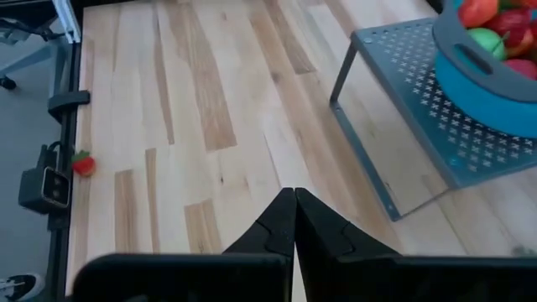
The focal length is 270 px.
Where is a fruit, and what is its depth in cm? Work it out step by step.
Position in the image: (82, 164)
Opposite edges: (76, 153), (90, 175)
Apparent size = √((90 - 76)² + (175 - 153)²) = 26 px
True size ≈ 3.4 cm
Distance = focal length · true size / apparent size = 270 · 3.4 / 26 = 35.3 cm
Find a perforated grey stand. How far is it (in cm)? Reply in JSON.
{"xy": [476, 154], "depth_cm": 25.5}
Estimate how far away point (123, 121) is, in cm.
42.3
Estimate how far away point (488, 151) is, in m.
0.257
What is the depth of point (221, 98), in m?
0.453
